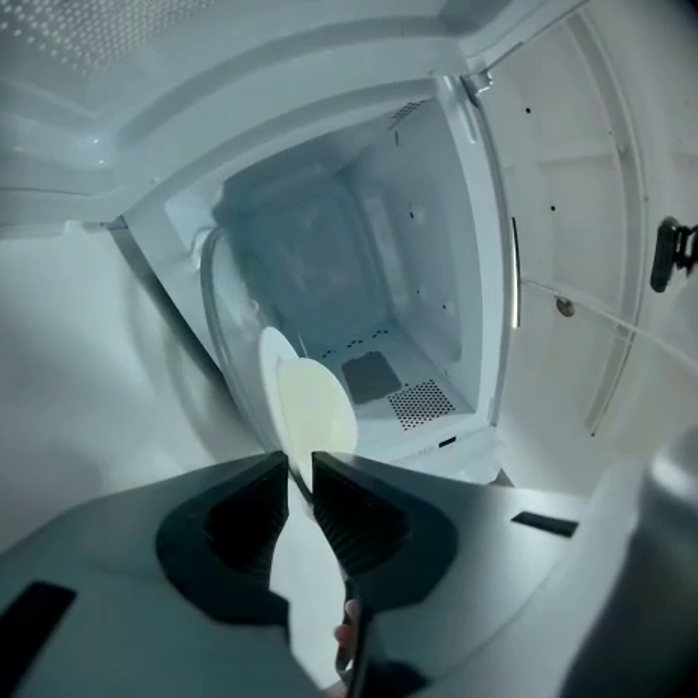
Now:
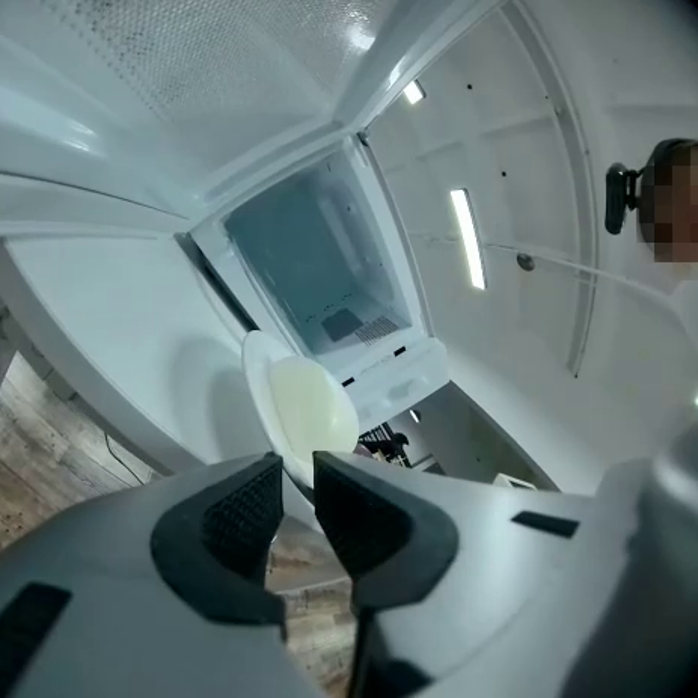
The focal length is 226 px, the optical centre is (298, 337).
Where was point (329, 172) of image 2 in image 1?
[396, 148]
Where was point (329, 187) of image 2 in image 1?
[387, 177]
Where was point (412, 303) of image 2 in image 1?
[487, 378]
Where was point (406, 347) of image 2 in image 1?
[457, 437]
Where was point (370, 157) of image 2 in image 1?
[481, 127]
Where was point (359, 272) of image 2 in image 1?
[404, 305]
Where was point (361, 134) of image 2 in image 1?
[469, 84]
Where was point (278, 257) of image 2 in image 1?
[298, 267]
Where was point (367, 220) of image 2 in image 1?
[454, 238]
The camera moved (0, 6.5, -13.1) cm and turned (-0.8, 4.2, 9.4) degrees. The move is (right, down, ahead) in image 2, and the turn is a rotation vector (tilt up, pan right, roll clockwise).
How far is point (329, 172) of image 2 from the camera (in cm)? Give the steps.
Match in image 1: (396, 148)
Lens distortion: too large to triangulate
Depth by eye ≈ 29.1 cm
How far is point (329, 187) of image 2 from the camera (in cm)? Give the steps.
Match in image 1: (387, 177)
Lens distortion: too large to triangulate
Depth by eye ≈ 34.8 cm
